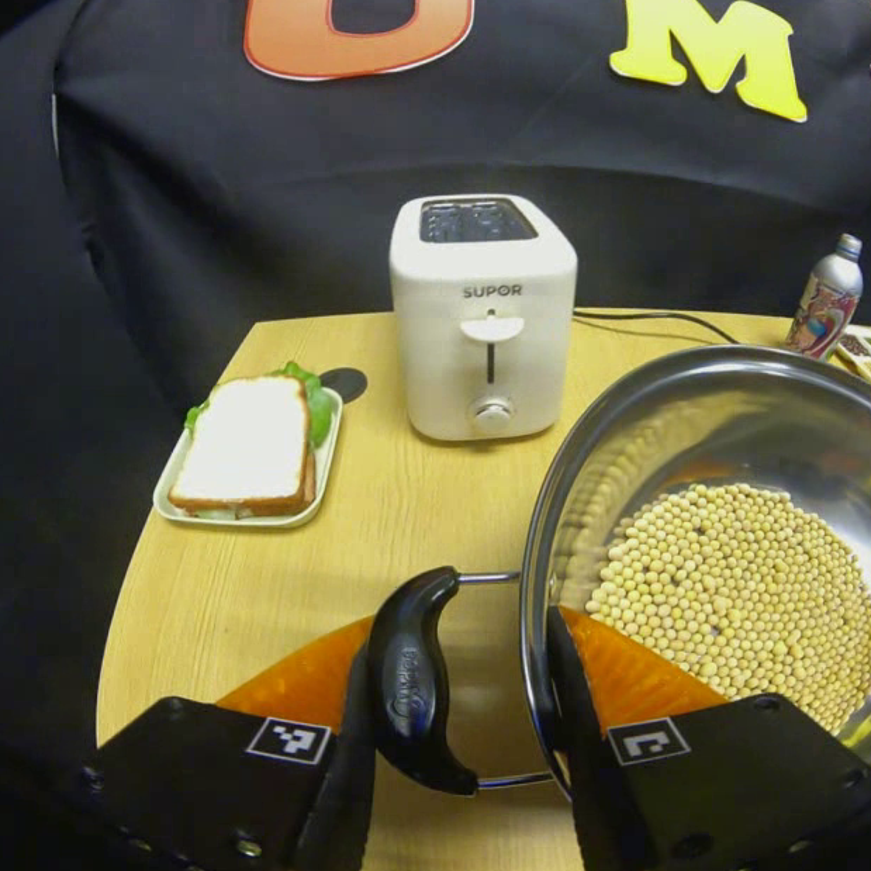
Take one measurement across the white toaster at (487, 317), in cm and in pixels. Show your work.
True span ~ 10.7 cm
Edge pixels: (396, 317), (570, 317)
Span in the image = 570 - 396 = 174 px
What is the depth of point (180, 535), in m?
0.260
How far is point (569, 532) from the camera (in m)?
0.156
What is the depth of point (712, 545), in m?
0.186
